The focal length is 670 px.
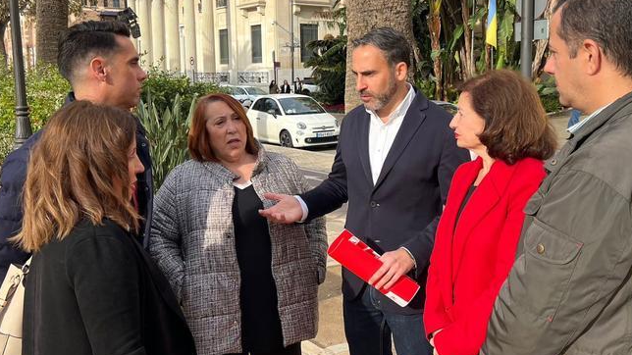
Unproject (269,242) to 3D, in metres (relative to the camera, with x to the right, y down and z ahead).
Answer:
(-0.21, 0.29, 3.01)

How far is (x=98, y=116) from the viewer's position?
2.03 metres

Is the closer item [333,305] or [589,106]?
[589,106]

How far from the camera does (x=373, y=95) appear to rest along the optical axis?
299cm

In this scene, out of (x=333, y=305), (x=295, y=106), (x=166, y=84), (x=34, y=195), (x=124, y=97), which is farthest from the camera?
(x=295, y=106)

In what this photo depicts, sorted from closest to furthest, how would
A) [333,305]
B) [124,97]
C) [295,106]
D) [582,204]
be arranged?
[582,204]
[124,97]
[333,305]
[295,106]

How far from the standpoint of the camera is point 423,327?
9.21 ft

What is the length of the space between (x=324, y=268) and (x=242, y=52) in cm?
6103

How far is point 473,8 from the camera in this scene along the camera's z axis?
22.3 metres

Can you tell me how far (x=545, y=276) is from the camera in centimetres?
161

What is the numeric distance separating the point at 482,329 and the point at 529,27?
658 centimetres

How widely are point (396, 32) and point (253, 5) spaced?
192 ft

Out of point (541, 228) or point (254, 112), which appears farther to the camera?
point (254, 112)

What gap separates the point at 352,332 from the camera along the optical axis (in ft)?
10.1

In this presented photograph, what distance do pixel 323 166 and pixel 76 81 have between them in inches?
453

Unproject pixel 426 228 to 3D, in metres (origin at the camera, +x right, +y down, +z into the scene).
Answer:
(0.47, 0.21, 2.84)

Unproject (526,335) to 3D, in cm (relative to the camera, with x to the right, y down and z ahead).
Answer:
(53, 40, 168)

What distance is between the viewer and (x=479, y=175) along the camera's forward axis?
7.83ft

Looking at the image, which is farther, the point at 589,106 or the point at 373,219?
the point at 373,219

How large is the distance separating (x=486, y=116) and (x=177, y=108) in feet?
16.9

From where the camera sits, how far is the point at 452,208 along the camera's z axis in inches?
92.9

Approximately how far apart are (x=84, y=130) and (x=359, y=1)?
19.0 feet

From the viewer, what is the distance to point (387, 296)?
2.84 meters
